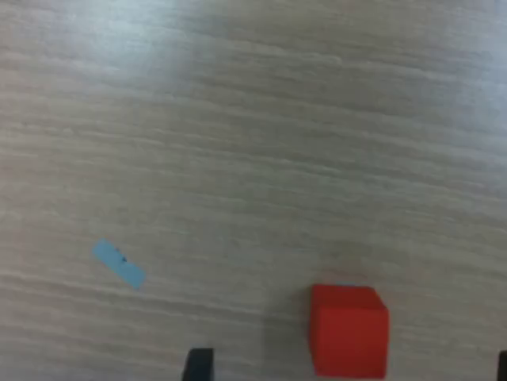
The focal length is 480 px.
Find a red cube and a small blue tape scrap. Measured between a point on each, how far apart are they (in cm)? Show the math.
Red cube: pixel (349, 317), depth ≈ 17.1 cm
Small blue tape scrap: pixel (104, 250), depth ≈ 19.4 cm
Gap in the image plane ≈ 9.5 cm
Depth gap = 19.4 − 17.1 = 2.3 cm
Total distance = √(gap in the image plane² + depth gap²) = √(9.5² + 2.3²) = 9.8 cm
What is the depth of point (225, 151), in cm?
18.9
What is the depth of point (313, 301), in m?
0.188
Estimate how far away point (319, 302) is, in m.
0.176
